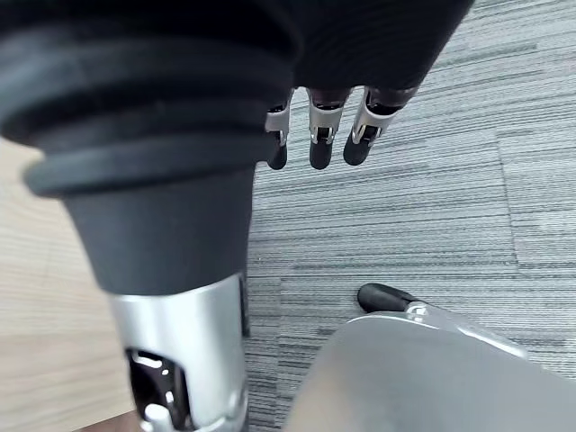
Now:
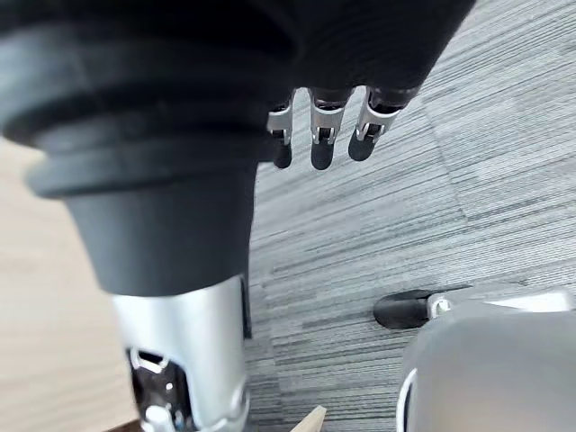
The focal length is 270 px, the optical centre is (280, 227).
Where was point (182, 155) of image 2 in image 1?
on the gripper
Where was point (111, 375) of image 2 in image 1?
hidden
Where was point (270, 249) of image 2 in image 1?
[296, 244]
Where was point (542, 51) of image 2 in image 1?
out of view
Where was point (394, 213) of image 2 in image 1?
[443, 241]
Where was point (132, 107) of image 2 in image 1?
on the gripper
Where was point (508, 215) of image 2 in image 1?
[561, 272]
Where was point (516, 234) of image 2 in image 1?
[564, 293]
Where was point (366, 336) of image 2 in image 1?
hidden
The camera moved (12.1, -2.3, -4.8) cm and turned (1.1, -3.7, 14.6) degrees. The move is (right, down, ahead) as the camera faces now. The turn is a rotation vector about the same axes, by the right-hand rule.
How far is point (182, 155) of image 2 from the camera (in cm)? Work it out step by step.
Same point in image 1: it moves with the camera, so can't triangulate
Depth by eye ≈ 5.0 cm
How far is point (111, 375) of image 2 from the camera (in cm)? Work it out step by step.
Same point in image 1: hidden, so can't triangulate
Depth by eye ≈ 41.5 cm
